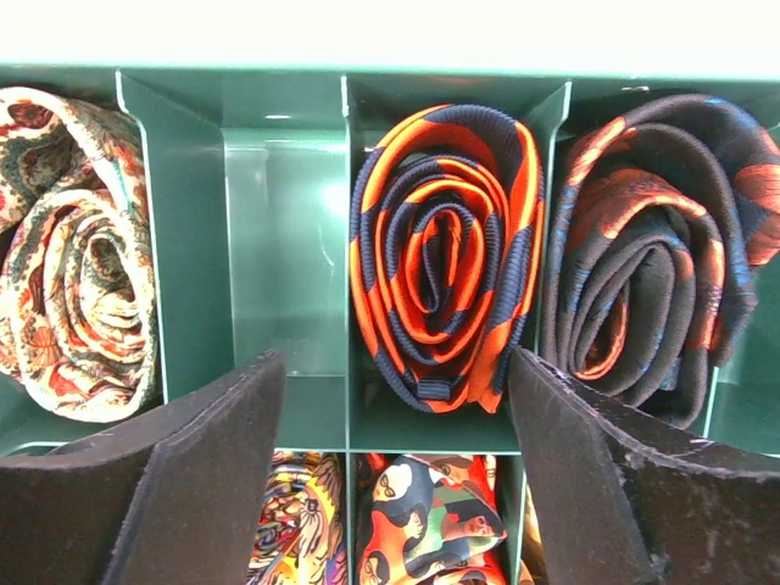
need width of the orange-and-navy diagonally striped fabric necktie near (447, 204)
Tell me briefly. roughly 5.9 centimeters
